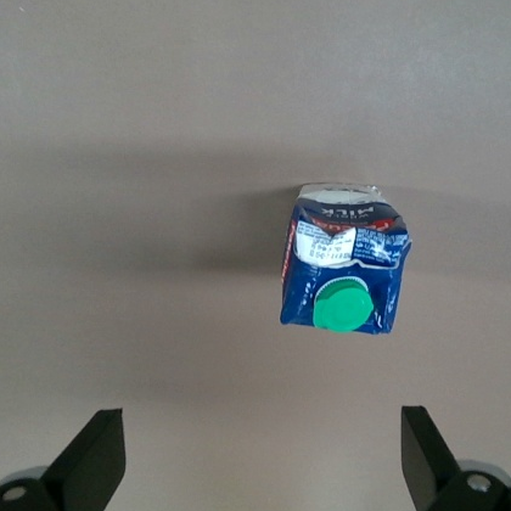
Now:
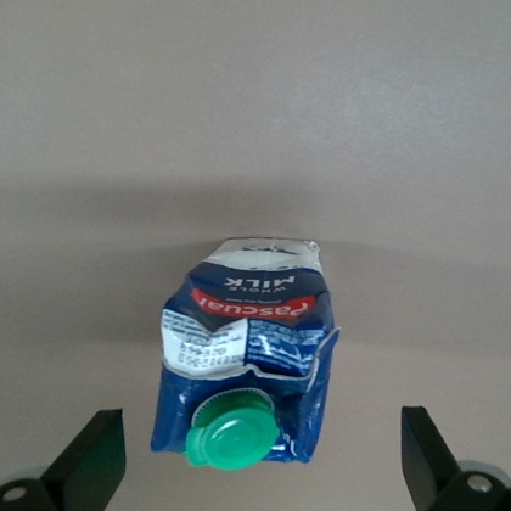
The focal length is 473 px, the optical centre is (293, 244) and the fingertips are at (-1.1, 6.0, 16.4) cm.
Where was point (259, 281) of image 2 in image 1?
[346, 211]
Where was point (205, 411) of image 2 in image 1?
[326, 289]
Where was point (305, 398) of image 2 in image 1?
[390, 287]
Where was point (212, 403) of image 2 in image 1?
[330, 285]
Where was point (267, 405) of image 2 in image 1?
[364, 289]
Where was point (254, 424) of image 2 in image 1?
[357, 300]
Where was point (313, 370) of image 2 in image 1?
[397, 265]
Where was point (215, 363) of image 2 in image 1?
[334, 257]
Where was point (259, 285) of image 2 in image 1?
[347, 213]
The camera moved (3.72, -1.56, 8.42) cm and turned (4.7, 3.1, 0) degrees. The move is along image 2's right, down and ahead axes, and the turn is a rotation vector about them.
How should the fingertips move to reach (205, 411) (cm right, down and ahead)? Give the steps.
Same point in image 1: (326, 289)
Lens distortion: small
Without the rotation = (326, 289) rotated by (-4.7, -3.1, 0) degrees = (301, 328)
Parallax in x = 301 - 205 = 96 px
Pixels from centre = 301 - 293 = 8 px
Depth = (focal length · move right - pixels from centre · move ahead) / parallax = (473 · 3.72 - 8 · 8.42) / 96 = (1759.56 - 67.36) / 96 = 1692.2 / 96 = 17.6 cm
Right of the camera = (x - centre x) · depth / focal length = (205 - 293) · 17.6 / 473 = -3.3 cm
Down from the camera = (y - centre y) · depth / focal length = (411 - 244) · 17.6 / 473 = 6.2 cm
From the fingertips = (right, down, depth) - fingertips = (-3.3, 6.2, 17.6) - (-1.1, 6.0, 16.4) = (-2.2, 0.2, 1.2) cm
Between the fingers? maybe
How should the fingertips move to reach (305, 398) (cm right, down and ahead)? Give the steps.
Same point in image 1: (390, 287)
Lens distortion: small
Without the rotation = (390, 287) rotated by (-4.7, -3.1, 0) degrees = (364, 326)
Parallax in y = 326 - 398 = -72 px
Pixels from centre = 326 - 244 = 82 px
Depth = (focal length · move down - pixels from centre · move ahead) / parallax = (473 · (-1.56) - 82 · 8.42) / (-72) = (-737.88 - 690.44) / (-72) = -1428.32 / (-72) = 19.8 cm
Right of the camera = (x - centre x) · depth / focal length = (305 - 293) · 19.8 / 473 = 0.5 cm
Down from the camera = (y - centre y) · depth / focal length = (398 - 244) · 19.8 / 473 = 6.4 cm
From the fingertips = (right, down, depth) - fingertips = (0.5, 6.4, 19.8) - (-1.1, 6.0, 16.4) = (1.6, 0.4, 3.4) cm
Between the fingers? no
